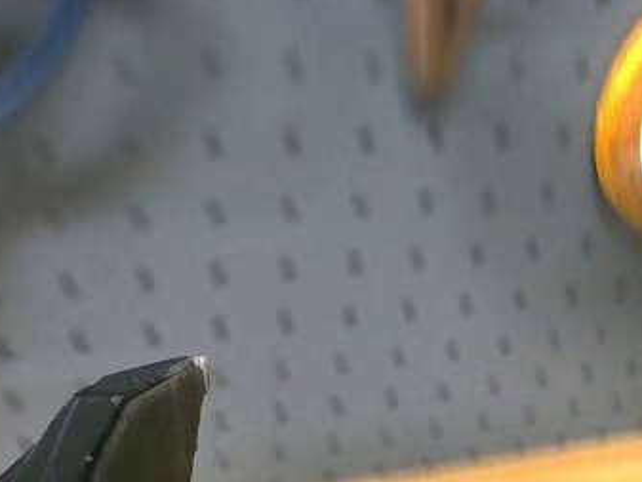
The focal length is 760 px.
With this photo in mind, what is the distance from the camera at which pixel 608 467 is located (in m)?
0.359

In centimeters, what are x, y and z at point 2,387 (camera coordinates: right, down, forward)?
(-11.2, 5.2, 27.3)

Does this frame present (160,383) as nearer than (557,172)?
Yes

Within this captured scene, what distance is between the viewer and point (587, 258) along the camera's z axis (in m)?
0.297

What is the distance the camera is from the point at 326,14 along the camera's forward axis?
0.224 meters

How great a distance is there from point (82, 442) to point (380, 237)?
20.1 cm

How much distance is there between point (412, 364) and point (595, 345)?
0.288ft

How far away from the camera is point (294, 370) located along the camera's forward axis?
298 mm

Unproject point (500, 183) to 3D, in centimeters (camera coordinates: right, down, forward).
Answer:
(6.4, -2.0, 26.8)

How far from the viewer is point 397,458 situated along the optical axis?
341mm

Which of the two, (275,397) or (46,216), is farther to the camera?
(275,397)

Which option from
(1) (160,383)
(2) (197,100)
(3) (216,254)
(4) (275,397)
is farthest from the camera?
(4) (275,397)

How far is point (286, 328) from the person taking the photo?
0.934ft

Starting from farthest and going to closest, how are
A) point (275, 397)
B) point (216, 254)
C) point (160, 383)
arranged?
1. point (275, 397)
2. point (216, 254)
3. point (160, 383)

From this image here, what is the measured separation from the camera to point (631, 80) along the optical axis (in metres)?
0.248

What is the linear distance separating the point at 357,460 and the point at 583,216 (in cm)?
14.8

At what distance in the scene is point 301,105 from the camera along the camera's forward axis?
0.780 feet

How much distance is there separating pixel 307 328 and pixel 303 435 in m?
0.060

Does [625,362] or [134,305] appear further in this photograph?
[625,362]

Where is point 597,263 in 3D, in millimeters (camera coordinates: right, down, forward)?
(113, 9, 299)

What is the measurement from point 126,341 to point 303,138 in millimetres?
98

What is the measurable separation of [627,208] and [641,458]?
161 mm

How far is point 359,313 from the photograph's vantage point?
288 millimetres
